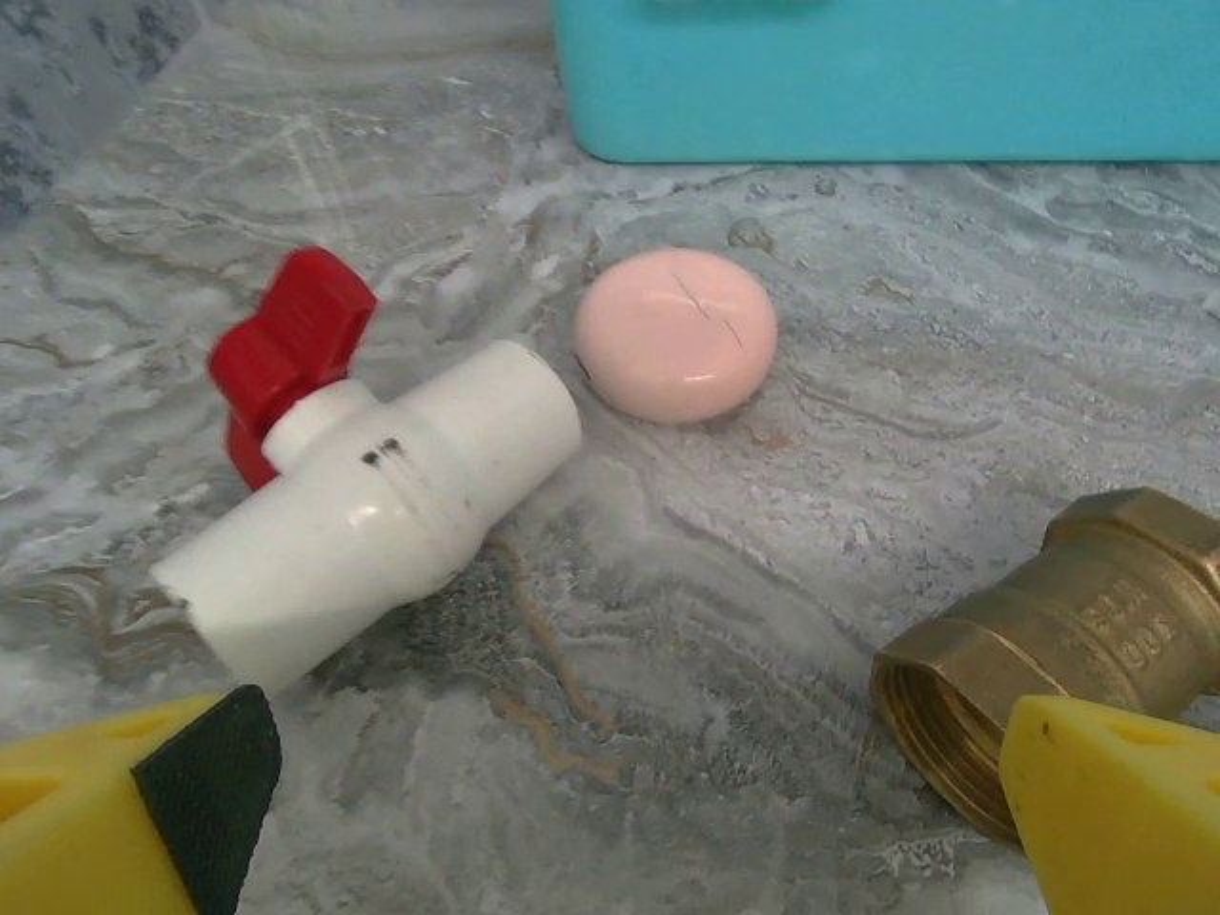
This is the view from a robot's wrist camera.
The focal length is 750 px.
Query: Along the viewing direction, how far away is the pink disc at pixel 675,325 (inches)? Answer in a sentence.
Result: The camera is separated from the pink disc at pixel 675,325 by 6.9 inches.
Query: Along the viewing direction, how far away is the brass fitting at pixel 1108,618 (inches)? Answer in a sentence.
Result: The camera is separated from the brass fitting at pixel 1108,618 by 4.5 inches.
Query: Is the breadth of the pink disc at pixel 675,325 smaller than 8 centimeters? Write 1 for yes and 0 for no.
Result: 1
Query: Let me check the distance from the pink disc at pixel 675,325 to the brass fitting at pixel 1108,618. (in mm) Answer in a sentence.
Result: As the crow flies, the pink disc at pixel 675,325 to the brass fitting at pixel 1108,618 is 103 millimeters.
